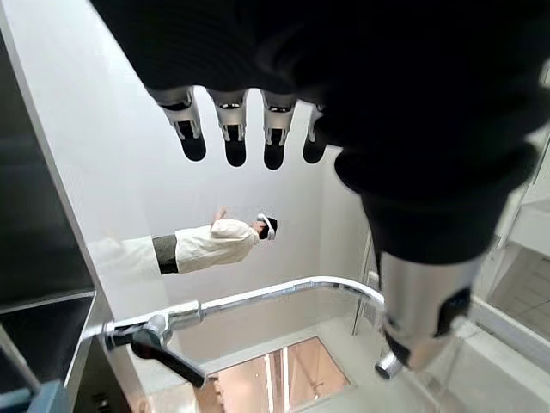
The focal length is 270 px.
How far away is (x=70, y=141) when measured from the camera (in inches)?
16.34

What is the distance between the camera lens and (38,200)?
297 millimetres

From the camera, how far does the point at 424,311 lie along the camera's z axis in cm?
8.5

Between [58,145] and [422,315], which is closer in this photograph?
[422,315]

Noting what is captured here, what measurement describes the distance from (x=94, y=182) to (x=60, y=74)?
0.18 m

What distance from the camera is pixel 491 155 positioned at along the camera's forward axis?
0.05m

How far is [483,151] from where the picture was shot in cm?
5.0

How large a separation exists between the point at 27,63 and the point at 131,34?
0.38 meters

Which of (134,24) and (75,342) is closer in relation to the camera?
(134,24)

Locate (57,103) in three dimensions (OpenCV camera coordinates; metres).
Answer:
(-0.328, -0.173, 0.387)

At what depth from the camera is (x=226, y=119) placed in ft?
0.50

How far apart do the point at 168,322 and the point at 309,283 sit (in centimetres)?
23.0

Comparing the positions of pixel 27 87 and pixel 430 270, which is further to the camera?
pixel 27 87

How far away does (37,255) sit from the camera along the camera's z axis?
0.31 meters

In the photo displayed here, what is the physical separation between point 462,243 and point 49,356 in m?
0.35

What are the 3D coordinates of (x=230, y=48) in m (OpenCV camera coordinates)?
(-0.013, -0.044, 0.068)

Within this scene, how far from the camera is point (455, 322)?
0.09 m

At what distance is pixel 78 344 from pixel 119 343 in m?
0.09

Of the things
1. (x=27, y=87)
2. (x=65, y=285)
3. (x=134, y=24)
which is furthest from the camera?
(x=65, y=285)

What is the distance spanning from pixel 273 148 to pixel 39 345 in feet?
1.02

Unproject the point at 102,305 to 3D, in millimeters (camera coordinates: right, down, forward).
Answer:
(-245, 114, 366)

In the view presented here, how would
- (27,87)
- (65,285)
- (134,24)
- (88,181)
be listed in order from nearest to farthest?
1. (134,24)
2. (27,87)
3. (65,285)
4. (88,181)

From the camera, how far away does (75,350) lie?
267 millimetres
